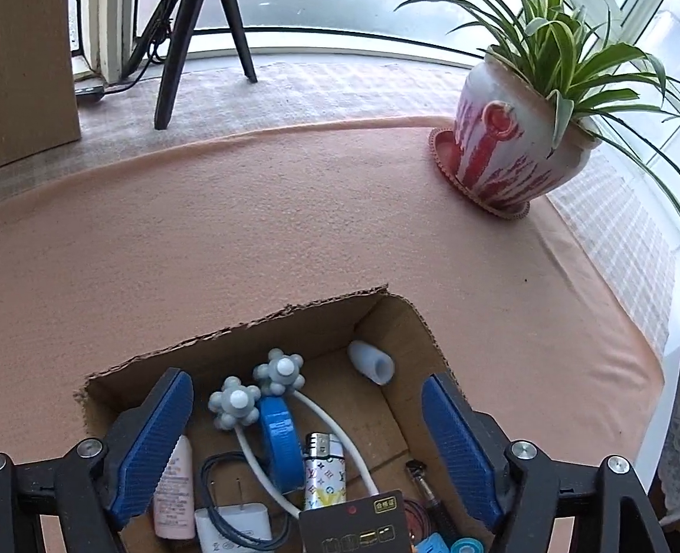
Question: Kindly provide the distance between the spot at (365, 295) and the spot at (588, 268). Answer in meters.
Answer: approx 0.411 meters

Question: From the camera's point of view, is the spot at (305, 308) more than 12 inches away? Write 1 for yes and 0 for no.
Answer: 0

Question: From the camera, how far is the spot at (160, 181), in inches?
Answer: It's about 10.2 inches away.

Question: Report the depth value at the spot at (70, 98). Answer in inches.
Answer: 8.7 inches from the camera.

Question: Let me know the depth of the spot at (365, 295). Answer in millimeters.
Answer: 187 millimeters, roughly.

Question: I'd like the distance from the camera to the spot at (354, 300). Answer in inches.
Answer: I'd estimate 7.3 inches.

